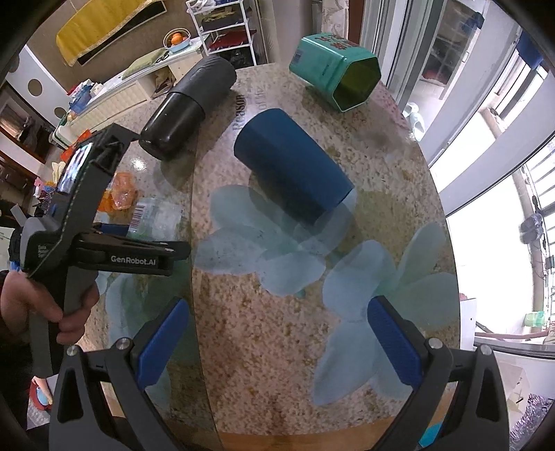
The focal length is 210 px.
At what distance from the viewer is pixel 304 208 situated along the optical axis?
0.642 feet

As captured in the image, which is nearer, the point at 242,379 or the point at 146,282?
the point at 242,379

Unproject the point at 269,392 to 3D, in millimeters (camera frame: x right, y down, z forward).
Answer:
(-12, 174, 191)

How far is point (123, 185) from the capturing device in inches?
9.51

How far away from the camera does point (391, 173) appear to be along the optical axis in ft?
0.778

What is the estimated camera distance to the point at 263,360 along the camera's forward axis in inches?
7.93

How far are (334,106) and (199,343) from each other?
355 mm

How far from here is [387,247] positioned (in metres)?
0.217

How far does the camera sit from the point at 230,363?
20.3 centimetres

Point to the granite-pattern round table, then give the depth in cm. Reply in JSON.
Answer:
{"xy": [271, 364], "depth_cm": 19.9}

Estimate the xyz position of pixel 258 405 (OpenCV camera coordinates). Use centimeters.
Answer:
(-2.5, 19.4, 18.7)

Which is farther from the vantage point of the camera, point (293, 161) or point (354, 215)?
point (354, 215)

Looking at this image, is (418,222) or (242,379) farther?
(418,222)

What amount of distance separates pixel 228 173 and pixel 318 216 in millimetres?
138

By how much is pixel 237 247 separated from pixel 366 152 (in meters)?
0.202

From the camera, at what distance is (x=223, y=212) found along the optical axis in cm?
24.7

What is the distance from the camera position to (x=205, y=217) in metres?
0.248

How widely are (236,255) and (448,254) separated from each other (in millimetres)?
261
